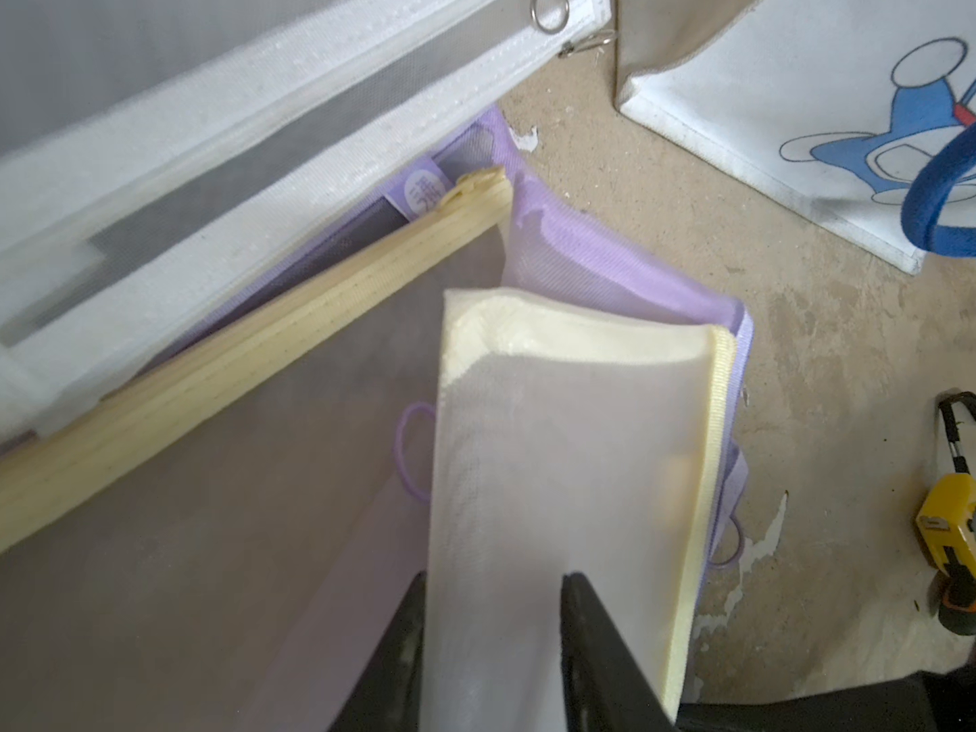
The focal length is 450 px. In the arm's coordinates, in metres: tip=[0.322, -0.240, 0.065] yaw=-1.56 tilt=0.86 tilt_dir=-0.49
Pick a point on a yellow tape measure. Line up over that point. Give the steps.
Yellow tape measure: at (964, 538)
Going straight down, the gripper lands at: (489, 595)
Error right in the picture ≈ 0.333 m
Error up in the picture ≈ -0.012 m, ignoring height (the point only appears above the landing spot because of the viewpoint)
Picture right, in the arm's axes = (cos(yaw), sin(yaw)) = (cos(-1.56), sin(-1.56)) = (0.011, -1.000)
Picture up, in the arm's axes = (-sin(yaw), cos(yaw)) = (1.000, 0.011)
Move = error right × picture right + error up × picture up = 0.333 × (0.011, -1.000) + (-0.012) × (1.000, 0.011) = (-0.008, -0.333) m
Goal = tip + move = (0.322, -0.240) + (-0.008, -0.333) = (0.314, -0.573) m
Length of the move = √((-0.008)² + (-0.333)²) = 0.333 m
Already lined up (within 0.02 m)? 0.333 ≥ 0.02, so no
